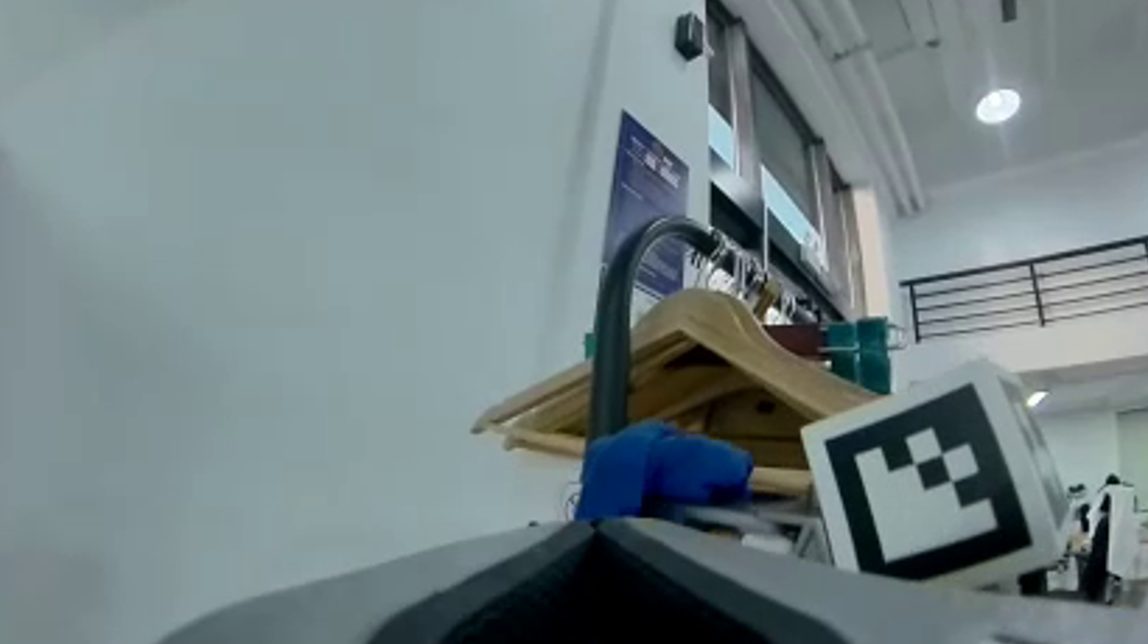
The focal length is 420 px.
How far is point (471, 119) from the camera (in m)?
0.74
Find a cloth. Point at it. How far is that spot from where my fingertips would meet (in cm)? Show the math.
Where the fingertips would meet: at (626, 517), depth ~ 11.0 cm
Cloth: at (667, 469), depth ~ 18.7 cm
Ahead = object depth - fingertip depth = 18.7 - 11.0 = 7.7 cm
Right of the fingertips ~ 2.4 cm
Down from the fingertips ~ 1.4 cm
Straight-line distance = sqrt(ahead**2 + right**2 + down**2) = sqrt(7.7**2 + 2.4**2 + 1.4**2) = 8.2 cm
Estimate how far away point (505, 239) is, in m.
0.76
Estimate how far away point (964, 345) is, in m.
4.16
